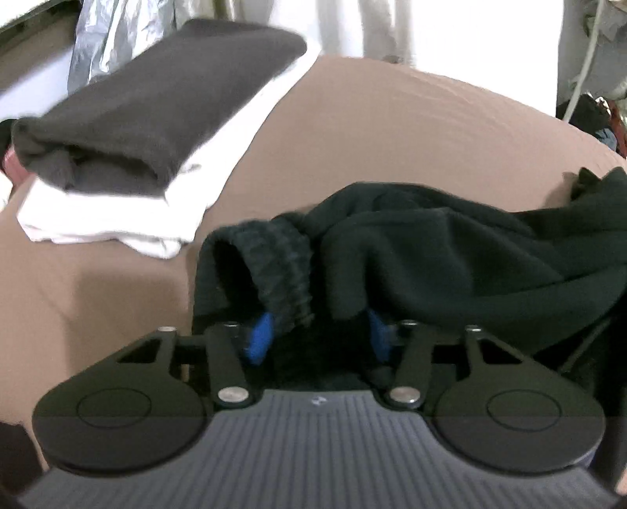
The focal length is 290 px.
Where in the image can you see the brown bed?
(392, 129)

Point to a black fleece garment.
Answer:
[451, 259]

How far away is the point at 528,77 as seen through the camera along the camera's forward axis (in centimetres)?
39.7

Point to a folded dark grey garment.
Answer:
[157,110]
